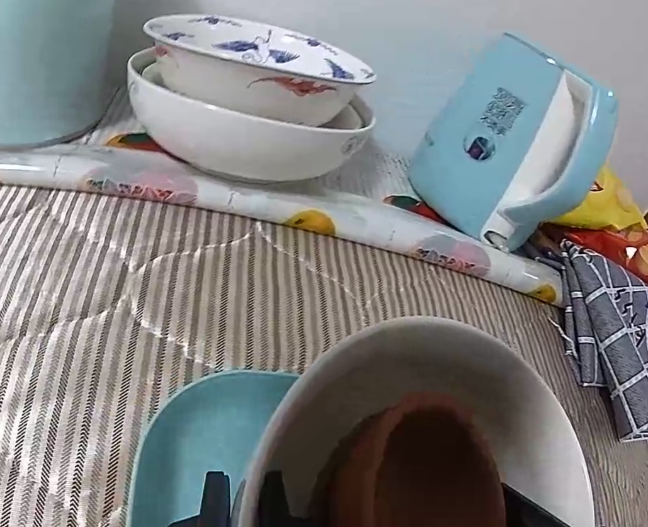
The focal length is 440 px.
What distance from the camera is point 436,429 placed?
12.1 centimetres

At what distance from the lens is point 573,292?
38.0cm

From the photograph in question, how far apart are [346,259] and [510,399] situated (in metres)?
0.198

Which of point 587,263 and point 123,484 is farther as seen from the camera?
point 587,263

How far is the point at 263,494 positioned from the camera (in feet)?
0.278

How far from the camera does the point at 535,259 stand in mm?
440

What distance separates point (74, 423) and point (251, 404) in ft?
0.284

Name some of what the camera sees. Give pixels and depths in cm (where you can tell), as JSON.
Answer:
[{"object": "light blue square plate", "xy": [192, 449], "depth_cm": 16.7}, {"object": "blue kettle", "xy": [510, 144], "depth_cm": 35.2}, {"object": "brown bowl", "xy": [425, 491], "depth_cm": 11.9}, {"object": "fruit-print mat", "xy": [178, 187], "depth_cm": 28.2}, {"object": "light blue thermos jug", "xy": [36, 17]}]

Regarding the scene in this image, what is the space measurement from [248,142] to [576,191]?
0.806 ft

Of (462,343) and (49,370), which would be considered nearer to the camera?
(462,343)

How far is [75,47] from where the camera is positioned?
261 millimetres

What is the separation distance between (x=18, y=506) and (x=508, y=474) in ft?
0.670

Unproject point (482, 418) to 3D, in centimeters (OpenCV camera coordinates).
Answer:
(5.9, 5.1, 14.2)

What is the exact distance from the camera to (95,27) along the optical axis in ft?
0.884

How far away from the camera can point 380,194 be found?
411 millimetres

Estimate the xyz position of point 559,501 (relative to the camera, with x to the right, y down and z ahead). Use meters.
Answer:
(0.087, 0.074, 0.120)

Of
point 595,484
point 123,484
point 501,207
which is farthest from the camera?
point 501,207

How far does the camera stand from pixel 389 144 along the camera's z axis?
0.499 m
